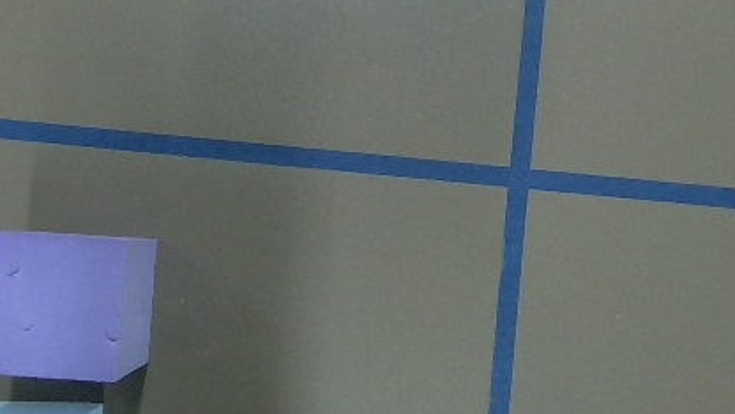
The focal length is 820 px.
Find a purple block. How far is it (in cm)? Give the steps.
Position in the image: (62, 299)
Edges: (60, 377), (69, 234)
Size in the image = √((69 - 60)² + (377 - 234)²) = 143 px
Physical size ≈ 5.9 cm
Depth = focal length × physical size / size in the image = 820 × 5.9 / 143 = 33.8 cm
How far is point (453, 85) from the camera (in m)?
0.408
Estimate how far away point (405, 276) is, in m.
0.402
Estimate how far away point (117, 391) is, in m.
0.400
